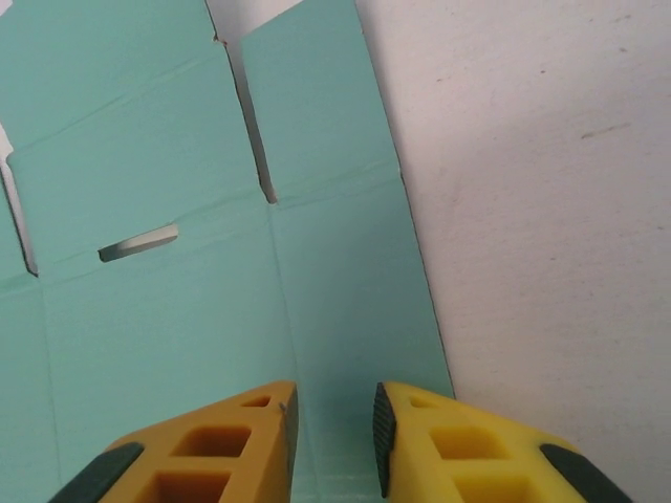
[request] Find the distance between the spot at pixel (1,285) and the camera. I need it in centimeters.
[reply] 18.2 centimeters
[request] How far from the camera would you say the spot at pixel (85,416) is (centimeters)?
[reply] 14.9 centimeters
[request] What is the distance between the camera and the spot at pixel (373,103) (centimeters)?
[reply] 10.2 centimeters
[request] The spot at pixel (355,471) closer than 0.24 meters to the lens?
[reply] Yes
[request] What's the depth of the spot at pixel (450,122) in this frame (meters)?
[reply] 0.094 meters
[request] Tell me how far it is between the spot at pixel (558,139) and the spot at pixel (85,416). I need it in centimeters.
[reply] 17.4 centimeters
